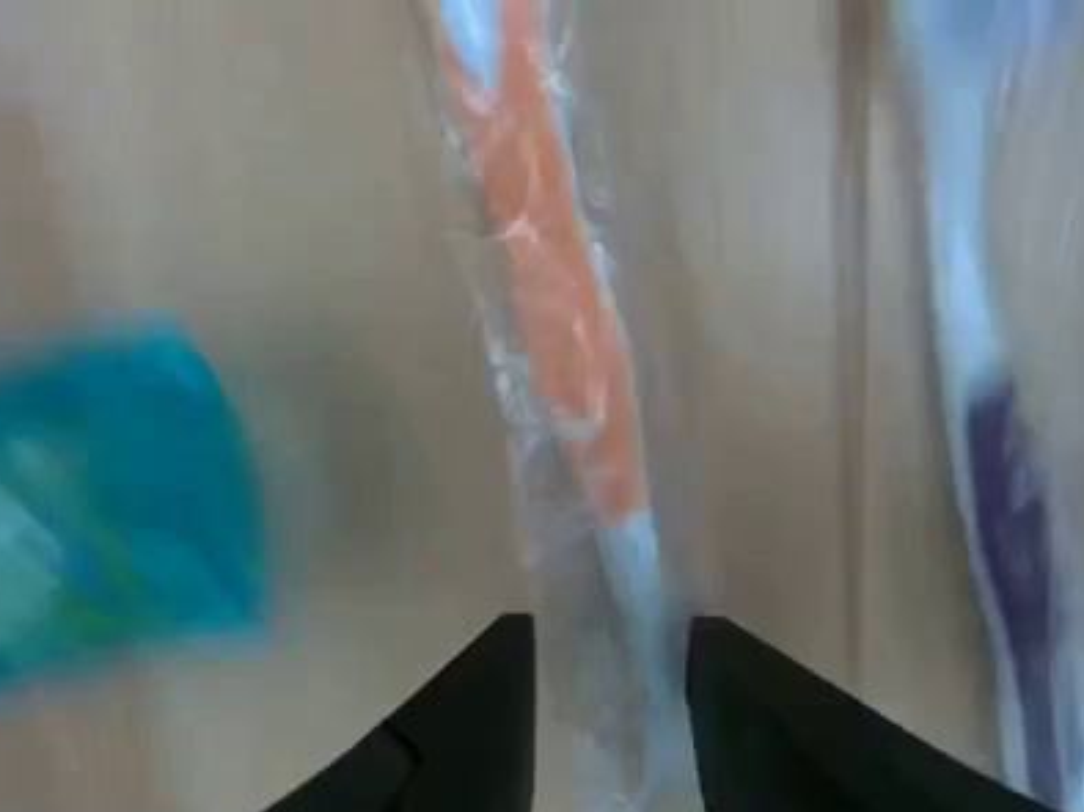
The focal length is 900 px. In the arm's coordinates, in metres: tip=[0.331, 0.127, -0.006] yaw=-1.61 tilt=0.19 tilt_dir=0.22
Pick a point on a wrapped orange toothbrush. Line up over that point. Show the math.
Wrapped orange toothbrush: at (570, 414)
Spot straight below the gripper: (612, 632)
Offset right in the image ≈ -0.006 m
Offset up in the image ≈ 0.028 m
Image right, in the arm's axes = (cos(yaw), sin(yaw)) = (cos(-1.61), sin(-1.61)) = (-0.039, -0.999)
Image up, in the arm's axes = (-sin(yaw), cos(yaw)) = (0.999, -0.039)
Move = offset right * image right + offset up * image up = -0.006 * (-0.039, -0.999) + 0.028 * (0.999, -0.039) = (0.028, 0.005) m
New position = tip + move = (0.331, 0.127) + (0.028, 0.005) = (0.359, 0.132) m
Distance to move = sqrt(0.028^2 + 0.005^2) = 0.028 m
Lined up before the move (within 0.02 m)? 0.028 >= 0.02, so no
